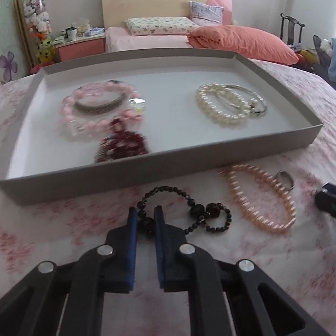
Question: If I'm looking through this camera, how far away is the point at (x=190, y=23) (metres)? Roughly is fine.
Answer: Roughly 1.47 metres.

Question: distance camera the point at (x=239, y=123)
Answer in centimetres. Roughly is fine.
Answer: The depth is 20 centimetres.

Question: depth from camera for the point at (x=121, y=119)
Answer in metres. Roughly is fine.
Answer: Its depth is about 0.17 metres.

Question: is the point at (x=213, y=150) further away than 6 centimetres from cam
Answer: yes

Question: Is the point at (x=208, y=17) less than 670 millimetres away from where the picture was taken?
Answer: no

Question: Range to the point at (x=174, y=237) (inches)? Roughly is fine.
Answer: Estimated at 4 inches.

